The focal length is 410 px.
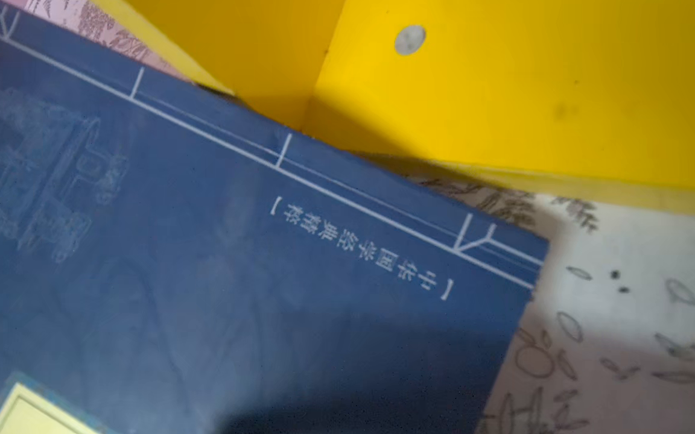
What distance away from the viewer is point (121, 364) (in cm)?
9.6

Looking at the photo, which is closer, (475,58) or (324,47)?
(475,58)

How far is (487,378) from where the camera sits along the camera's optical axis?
8.9cm

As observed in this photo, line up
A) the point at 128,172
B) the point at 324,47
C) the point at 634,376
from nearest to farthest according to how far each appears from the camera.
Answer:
the point at 634,376 → the point at 128,172 → the point at 324,47

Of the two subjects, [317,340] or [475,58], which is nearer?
[317,340]

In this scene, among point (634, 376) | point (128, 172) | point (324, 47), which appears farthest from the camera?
point (324, 47)

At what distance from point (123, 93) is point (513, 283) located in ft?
0.376

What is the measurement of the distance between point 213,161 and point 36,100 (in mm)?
59

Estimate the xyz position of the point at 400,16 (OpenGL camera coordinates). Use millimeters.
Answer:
(17, 60, -136)

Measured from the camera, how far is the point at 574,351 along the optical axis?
9.4 centimetres

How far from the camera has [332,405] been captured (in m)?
0.091

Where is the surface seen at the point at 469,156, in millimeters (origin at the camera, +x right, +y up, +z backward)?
(32, 15, -110)

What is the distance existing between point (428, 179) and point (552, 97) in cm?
3.7

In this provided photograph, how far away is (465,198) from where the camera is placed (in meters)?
0.118

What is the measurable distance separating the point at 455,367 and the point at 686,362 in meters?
0.045

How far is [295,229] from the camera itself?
0.336ft

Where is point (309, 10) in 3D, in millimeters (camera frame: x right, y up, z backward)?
(-13, 62, -135)

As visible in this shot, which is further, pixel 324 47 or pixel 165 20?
pixel 324 47

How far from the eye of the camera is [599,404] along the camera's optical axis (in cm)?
8.8

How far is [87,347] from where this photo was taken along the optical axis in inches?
3.84

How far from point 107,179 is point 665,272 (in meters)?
0.138

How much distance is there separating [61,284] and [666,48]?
0.506 feet

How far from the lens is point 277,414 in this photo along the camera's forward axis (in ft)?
0.301
